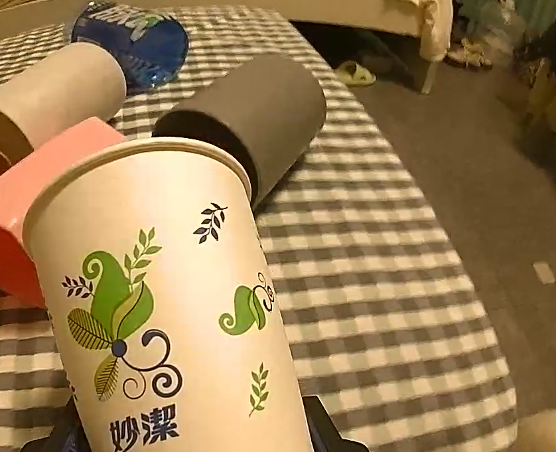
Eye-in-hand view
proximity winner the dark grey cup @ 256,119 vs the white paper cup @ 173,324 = The white paper cup.
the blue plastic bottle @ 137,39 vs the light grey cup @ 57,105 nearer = The light grey cup.
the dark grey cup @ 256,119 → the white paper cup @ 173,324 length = 0.150 m.
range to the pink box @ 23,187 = 0.159 m.
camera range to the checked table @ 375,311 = 0.211 m.
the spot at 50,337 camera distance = 0.170 m.
